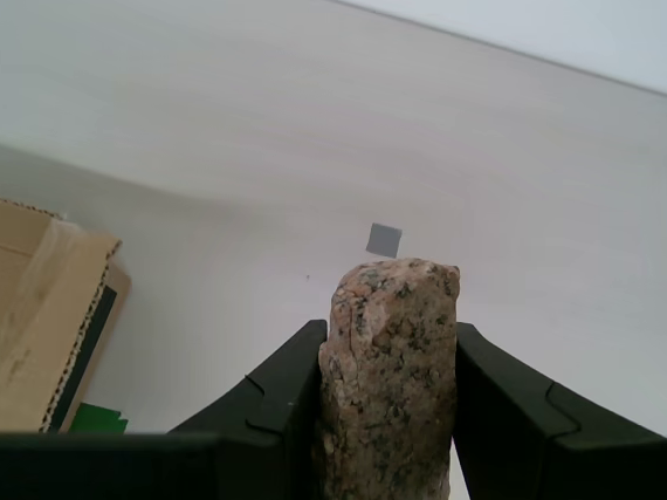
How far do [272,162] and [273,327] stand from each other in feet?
0.442

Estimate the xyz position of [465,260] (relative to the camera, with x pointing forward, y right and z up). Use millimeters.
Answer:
(361, 106, -9)

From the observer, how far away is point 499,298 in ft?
1.161

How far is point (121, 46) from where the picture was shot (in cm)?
39.4

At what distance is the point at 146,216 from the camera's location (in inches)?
13.75

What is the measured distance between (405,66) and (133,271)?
0.292m

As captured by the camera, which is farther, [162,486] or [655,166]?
[655,166]

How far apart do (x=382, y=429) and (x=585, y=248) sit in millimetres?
362

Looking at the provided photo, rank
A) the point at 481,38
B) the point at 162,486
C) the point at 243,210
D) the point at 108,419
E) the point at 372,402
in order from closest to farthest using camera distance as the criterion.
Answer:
the point at 162,486, the point at 372,402, the point at 108,419, the point at 243,210, the point at 481,38

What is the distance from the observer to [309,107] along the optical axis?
15.42 inches

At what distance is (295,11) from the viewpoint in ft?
1.388

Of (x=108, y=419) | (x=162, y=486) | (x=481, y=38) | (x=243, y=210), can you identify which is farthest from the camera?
(x=481, y=38)

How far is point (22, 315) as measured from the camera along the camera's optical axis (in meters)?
0.230

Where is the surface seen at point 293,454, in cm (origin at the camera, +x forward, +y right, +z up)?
(6.3, -0.6, -2.9)

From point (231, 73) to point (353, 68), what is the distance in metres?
0.108

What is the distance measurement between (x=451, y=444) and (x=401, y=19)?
1.425 feet

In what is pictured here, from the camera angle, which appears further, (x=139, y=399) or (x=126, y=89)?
(x=126, y=89)

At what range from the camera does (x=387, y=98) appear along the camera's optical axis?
40.2cm

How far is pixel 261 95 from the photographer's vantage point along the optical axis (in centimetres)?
39.1

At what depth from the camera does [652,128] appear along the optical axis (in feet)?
1.377

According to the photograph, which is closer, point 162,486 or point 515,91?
point 162,486

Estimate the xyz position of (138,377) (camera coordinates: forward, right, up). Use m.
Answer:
(0.312, -0.134, -0.088)

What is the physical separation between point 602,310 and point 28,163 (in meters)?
0.469
